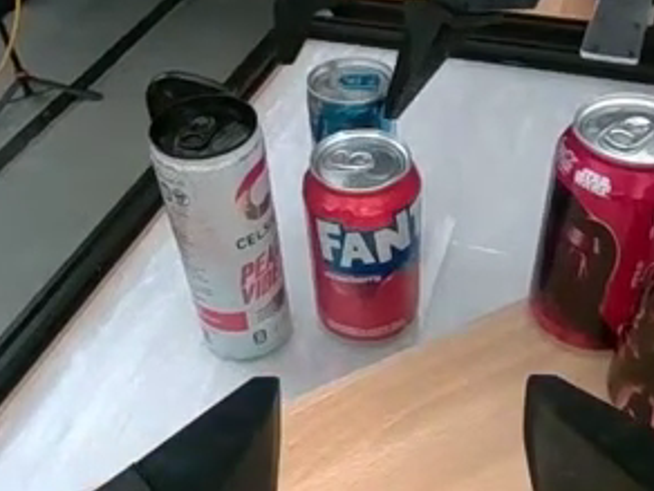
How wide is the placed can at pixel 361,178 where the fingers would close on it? 0.060 meters
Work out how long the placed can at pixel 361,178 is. 0.121 meters
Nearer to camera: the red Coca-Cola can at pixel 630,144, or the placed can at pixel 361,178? the red Coca-Cola can
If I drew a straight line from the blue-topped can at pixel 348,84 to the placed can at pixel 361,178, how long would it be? 0.076 meters
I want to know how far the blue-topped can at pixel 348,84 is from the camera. 0.423 meters
